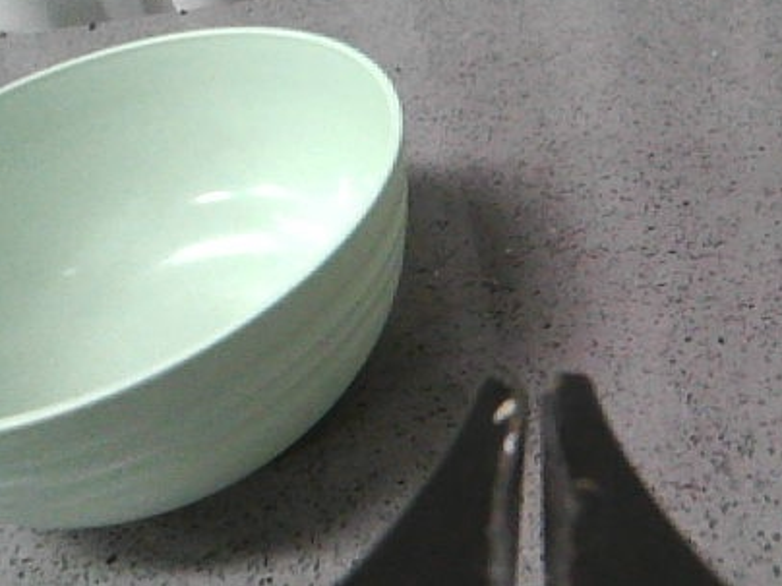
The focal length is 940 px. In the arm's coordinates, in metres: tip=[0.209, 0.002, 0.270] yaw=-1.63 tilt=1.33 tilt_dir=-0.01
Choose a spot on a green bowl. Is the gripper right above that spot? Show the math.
Green bowl: pixel (157, 231)
Going straight down, the gripper lands: below the image
Gap right in the image ≈ -0.176 m
Gap up in the image ≈ 0.233 m
Image right, in the arm's axes = (cos(yaw), sin(yaw)) = (cos(-1.63), sin(-1.63)) = (-0.059, -0.998)
Image up, in the arm's axes = (-sin(yaw), cos(yaw)) = (0.998, -0.059)
Move = gap right * image right + gap up * image up = -0.176 * (-0.059, -0.998) + 0.233 * (0.998, -0.059) = (0.243, 0.162) m
Target = tip + move = (0.209, 0.002) + (0.243, 0.162) = (0.452, 0.164) m
Length of the move = sqrt(0.243^2 + 0.162^2) = 0.292 m
Lined up (within 0.02 m)? 0.292 >= 0.02, so no
